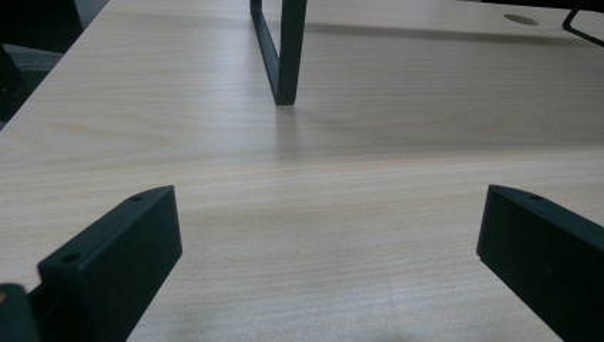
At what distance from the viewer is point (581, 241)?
0.272 ft

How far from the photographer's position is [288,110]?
31.8cm

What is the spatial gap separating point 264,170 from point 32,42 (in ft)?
4.39

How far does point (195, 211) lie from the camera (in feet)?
0.71

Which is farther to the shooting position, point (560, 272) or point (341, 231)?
point (341, 231)

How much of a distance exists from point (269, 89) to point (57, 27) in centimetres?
114.8

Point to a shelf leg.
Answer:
[281, 54]

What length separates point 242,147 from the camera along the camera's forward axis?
10.58 inches

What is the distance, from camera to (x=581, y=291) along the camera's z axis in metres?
0.08

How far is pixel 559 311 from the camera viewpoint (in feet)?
0.29

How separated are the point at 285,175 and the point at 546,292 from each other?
0.599 feet

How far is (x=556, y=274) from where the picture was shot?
3.52 inches

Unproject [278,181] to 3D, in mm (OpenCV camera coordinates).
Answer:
(-18, 8, 244)

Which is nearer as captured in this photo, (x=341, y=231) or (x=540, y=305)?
(x=540, y=305)

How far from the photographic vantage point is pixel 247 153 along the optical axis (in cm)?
26.3

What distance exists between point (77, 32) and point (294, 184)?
1232 millimetres

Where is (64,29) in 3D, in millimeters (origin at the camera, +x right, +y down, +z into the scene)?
(-816, -492, 1059)
